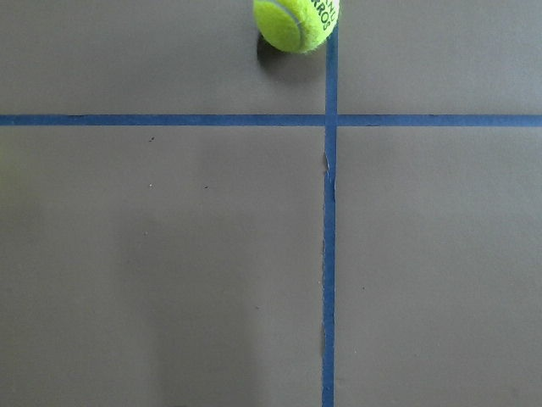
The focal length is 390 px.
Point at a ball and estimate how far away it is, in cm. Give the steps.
Position in the image: (294, 25)
Edge pixels: (257, 26), (334, 26)
Apparent size = 334 − 257 = 77 px
True size ≈ 6.0 cm
Depth = focal length × true size ÷ apparent size = 390 × 6.0 ÷ 77 = 30.4 cm
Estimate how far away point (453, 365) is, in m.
0.339
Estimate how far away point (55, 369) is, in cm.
35.2
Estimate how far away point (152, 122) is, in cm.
35.1
